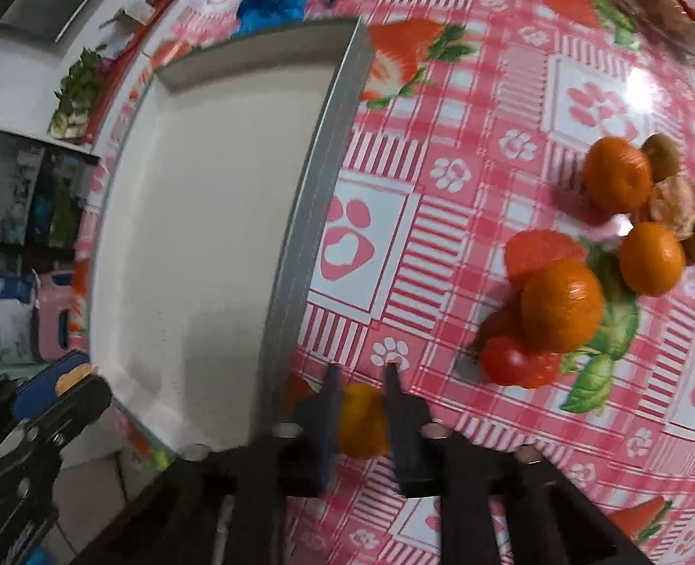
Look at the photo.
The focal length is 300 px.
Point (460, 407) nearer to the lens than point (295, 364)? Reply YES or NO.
YES
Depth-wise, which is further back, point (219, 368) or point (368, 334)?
point (219, 368)
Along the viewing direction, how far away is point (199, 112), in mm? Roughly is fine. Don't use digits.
one hundred seventy-six millimetres
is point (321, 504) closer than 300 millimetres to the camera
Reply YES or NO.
YES
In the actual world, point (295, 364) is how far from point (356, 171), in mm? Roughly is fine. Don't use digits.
ninety-seven millimetres
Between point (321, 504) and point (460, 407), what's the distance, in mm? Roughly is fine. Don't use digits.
one hundred millimetres
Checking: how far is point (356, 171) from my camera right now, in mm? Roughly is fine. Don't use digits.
one hundred thirty-seven millimetres
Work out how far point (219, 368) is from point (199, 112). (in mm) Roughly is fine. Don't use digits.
one hundred seventy-seven millimetres
